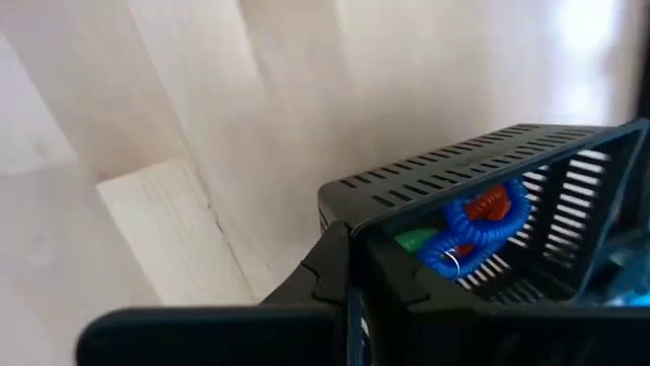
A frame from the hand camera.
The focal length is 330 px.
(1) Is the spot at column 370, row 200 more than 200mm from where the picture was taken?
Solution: no
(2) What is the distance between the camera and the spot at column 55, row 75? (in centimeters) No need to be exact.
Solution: 14cm
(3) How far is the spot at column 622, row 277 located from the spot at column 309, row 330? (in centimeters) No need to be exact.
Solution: 41cm
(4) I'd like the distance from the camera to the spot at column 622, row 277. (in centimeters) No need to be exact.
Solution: 32cm
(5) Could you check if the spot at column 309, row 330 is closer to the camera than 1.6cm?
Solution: no
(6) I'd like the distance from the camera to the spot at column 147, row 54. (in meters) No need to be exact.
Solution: 0.15m
